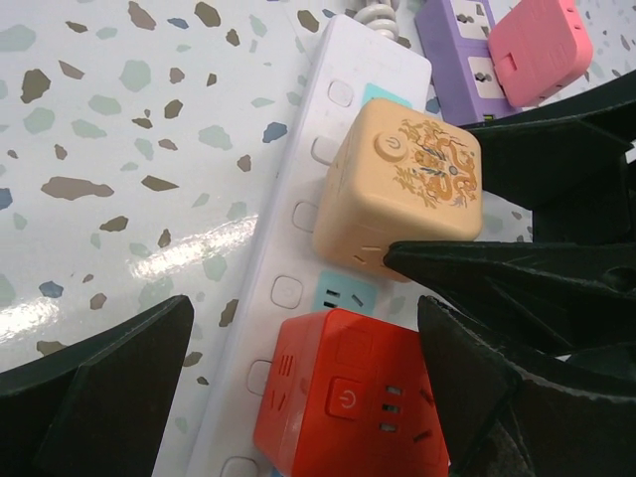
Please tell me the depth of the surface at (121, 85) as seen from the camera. 0.216 m.
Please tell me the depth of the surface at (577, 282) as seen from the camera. 0.124 m.
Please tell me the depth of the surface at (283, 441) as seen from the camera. 0.135 m.
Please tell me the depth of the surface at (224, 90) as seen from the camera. 0.239 m.
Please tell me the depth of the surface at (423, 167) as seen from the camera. 0.152 m.
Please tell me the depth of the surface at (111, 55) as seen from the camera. 0.218 m.
